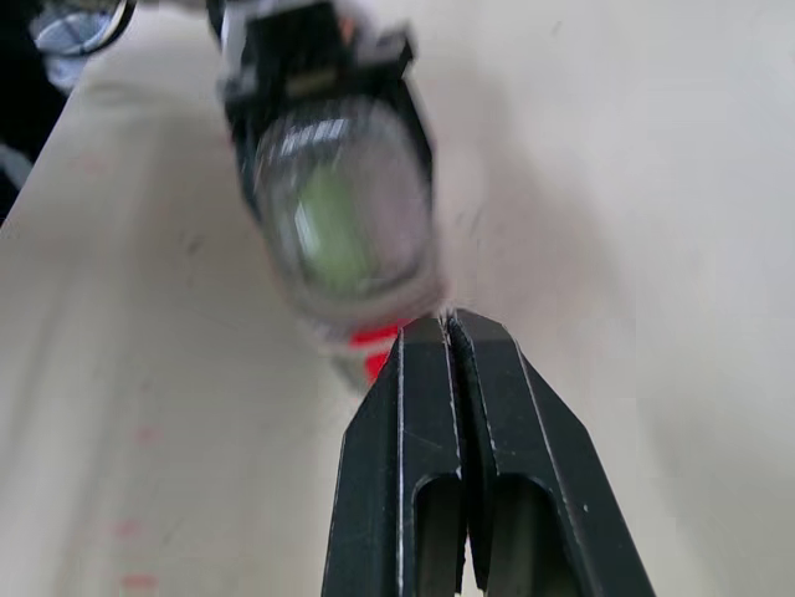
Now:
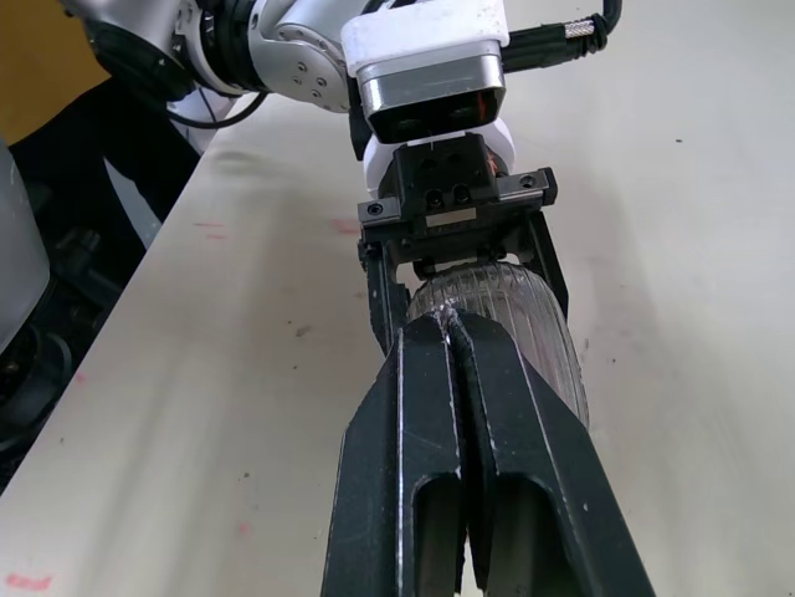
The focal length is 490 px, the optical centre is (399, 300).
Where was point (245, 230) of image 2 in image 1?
[126, 158]
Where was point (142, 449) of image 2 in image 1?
[30, 382]
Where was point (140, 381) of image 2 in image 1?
[23, 317]
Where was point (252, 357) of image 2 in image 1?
[143, 278]
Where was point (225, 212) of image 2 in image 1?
[103, 142]
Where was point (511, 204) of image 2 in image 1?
[369, 64]
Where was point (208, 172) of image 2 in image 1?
[81, 105]
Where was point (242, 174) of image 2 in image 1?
[119, 103]
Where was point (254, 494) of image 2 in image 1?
[153, 405]
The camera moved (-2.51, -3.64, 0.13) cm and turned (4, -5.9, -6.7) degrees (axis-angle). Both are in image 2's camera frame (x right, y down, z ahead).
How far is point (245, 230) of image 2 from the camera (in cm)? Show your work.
Same point in image 1: (126, 158)
Lens distortion: small
Without the rotation = (126, 158) rotated by (-4, 5.9, 6.7) degrees = (208, 174)
Shift in y = 174 - 230 = -56 px
Pixels from centre = 174 - 300 = -126 px
Depth = (focal length * move down - pixels from centre * move ahead) / shift = (490 * (-3.64) - (-126) * 0.13) / (-56) = (-1783.6 - (-16.38)) / (-56) = -1767.22 / (-56) = 31.6 cm
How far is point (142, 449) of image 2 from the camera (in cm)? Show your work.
Same point in image 1: (30, 382)
Lens distortion: small
Without the rotation = (30, 382) rotated by (-4, 5.9, 6.7) degrees = (92, 372)
Shift in y = 372 - 449 = -77 px
Pixels from centre = 372 - 300 = 72 px
Depth = (focal length * move down - pixels from centre * move ahead) / shift = (490 * (-3.64) - 72 * 0.13) / (-77) = (-1783.6 - 9.36) / (-77) = -1792.96 / (-77) = 23.3 cm
